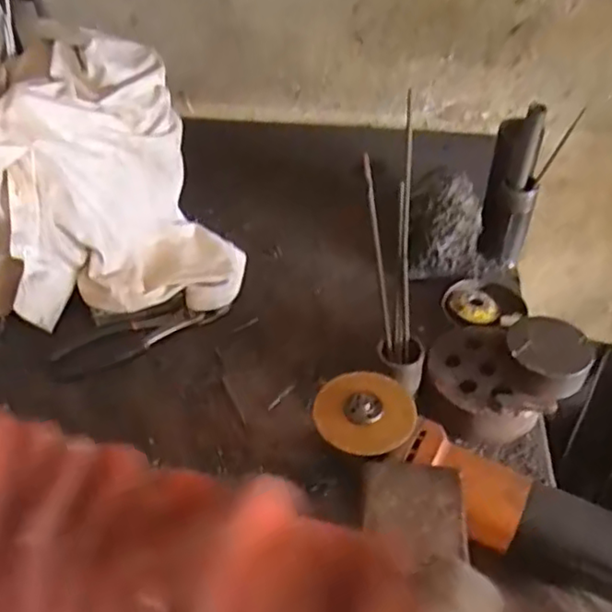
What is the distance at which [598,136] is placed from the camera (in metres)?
0.933

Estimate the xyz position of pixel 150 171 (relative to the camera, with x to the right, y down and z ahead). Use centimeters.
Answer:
(-16.3, -14.1, 67.5)

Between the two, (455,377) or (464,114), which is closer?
(455,377)

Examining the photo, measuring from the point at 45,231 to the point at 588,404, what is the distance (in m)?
1.027

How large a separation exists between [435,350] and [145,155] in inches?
13.86

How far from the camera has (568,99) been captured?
0.910 metres

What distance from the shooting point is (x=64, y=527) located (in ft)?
0.711

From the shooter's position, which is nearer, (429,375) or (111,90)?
(429,375)

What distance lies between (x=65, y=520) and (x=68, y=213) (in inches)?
18.12

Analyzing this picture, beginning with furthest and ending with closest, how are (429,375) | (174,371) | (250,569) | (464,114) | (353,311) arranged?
(464,114) > (353,311) > (174,371) > (429,375) > (250,569)

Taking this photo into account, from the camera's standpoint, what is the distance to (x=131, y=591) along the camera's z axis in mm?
204

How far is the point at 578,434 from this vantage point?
125.0cm

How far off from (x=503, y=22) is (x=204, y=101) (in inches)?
17.12

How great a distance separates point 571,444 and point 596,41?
0.752 meters

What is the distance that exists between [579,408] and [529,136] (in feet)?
2.475

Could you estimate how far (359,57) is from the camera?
35.73 inches

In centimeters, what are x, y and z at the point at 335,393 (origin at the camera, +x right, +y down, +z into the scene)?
(2.3, 7.0, 51.4)

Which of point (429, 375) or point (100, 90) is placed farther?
point (100, 90)

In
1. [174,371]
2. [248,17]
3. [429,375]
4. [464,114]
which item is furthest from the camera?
[464,114]

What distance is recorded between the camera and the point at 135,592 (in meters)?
0.204

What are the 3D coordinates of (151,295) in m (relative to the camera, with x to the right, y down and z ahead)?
(-0.157, -0.011, 0.654)

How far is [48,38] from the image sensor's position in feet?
2.323

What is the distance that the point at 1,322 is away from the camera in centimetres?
65.9
